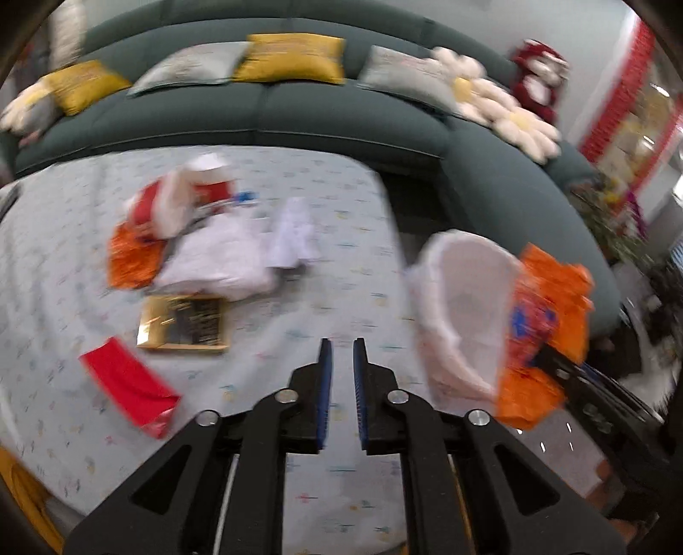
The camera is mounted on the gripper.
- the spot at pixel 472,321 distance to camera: 47.0 cm
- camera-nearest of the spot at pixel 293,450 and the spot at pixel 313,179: the spot at pixel 293,450
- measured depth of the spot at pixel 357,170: 44.4 cm
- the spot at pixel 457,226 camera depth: 85.3 cm
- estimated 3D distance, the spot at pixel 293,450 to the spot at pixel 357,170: 45.2 cm
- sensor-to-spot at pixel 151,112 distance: 58.2 cm
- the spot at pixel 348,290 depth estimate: 29.7 cm
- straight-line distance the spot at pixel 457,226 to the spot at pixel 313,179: 64.1 cm
